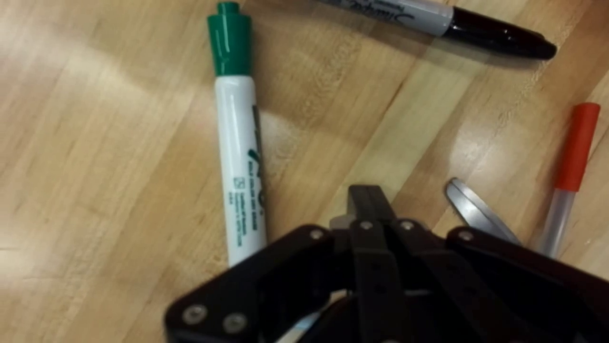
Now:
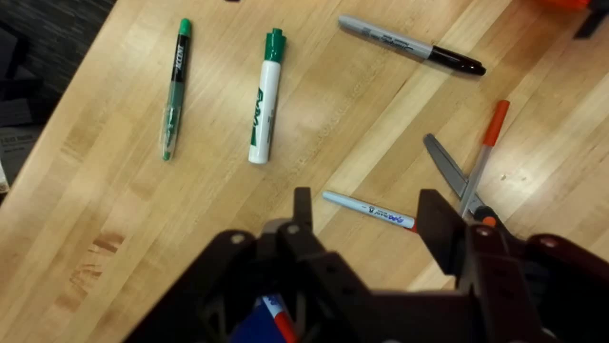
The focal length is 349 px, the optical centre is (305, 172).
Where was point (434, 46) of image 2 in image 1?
[454, 10]
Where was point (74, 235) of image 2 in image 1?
out of view
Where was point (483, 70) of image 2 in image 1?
[552, 49]
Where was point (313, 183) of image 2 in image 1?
hidden
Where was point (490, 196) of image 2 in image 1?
hidden
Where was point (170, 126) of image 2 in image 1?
out of view
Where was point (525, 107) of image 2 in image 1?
out of view
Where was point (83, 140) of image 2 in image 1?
out of view
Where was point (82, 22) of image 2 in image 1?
out of view
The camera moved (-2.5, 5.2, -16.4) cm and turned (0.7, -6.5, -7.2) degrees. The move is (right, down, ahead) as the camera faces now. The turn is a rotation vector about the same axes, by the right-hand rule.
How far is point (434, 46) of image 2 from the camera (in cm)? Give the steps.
In image 1: (454, 10)
Lens distortion: small
Corrected for the turn = (454, 10) rotated by (-0.7, 6.5, 7.2) degrees = (523, 29)
Parallax in x = 523 - 434 = 89 px
Pixels from centre = 523 - 305 = 218 px
Depth = (focal length * move right - pixels from centre * move ahead) / parallax = (349 * (-2.5) - 218 * (-16.4)) / 89 = (-872.5 - (-3575.2)) / 89 = 2702.7 / 89 = 30.4 cm
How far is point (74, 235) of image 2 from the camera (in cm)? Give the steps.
In image 1: out of view, so can't triangulate
Estimated depth ≈ 38.4 cm
